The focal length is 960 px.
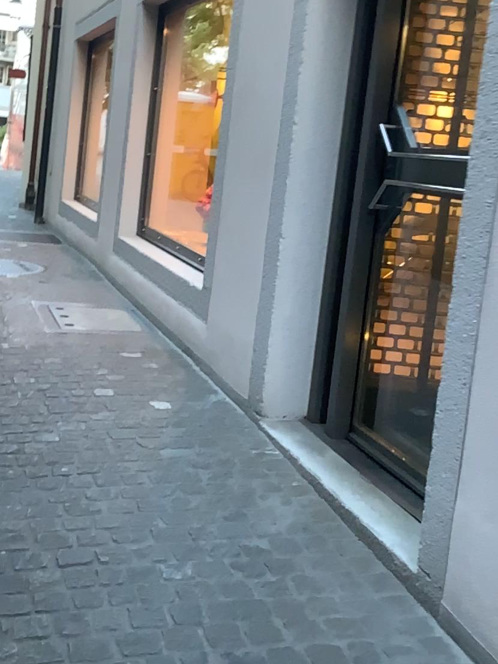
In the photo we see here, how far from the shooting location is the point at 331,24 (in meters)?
3.58

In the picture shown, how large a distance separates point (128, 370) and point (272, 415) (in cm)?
90

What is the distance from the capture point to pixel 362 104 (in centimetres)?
362

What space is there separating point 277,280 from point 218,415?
23.3 inches

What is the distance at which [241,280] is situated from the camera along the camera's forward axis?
418cm

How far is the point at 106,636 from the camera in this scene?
227cm

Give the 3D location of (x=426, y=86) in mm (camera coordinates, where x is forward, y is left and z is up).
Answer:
(3872, -735, 1013)

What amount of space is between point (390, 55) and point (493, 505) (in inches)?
73.4

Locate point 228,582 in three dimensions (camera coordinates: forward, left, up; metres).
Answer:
(2.57, 0.05, -0.64)

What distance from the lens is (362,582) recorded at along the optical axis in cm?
265

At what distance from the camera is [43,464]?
324 cm

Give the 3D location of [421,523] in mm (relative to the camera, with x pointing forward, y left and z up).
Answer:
(2586, -454, -500)

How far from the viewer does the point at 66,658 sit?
2178mm

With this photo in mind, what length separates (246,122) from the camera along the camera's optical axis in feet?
14.0

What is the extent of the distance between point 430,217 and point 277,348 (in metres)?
0.80

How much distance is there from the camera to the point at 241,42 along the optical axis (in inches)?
172
